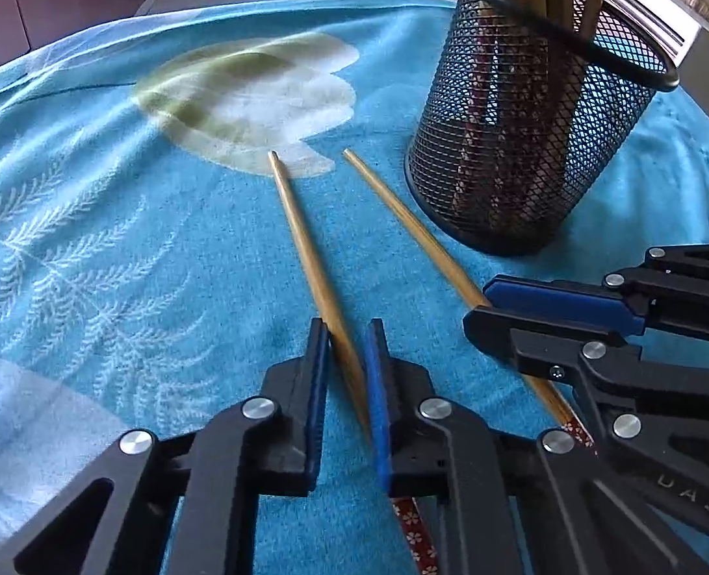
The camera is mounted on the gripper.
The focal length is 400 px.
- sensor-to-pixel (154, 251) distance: 5.3 inches
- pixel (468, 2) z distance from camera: 3.8 inches
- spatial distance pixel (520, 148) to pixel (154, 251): 5.2 inches
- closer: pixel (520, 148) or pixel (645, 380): pixel (645, 380)
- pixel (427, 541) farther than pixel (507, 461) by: 1.1 inches
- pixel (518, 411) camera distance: 5.1 inches
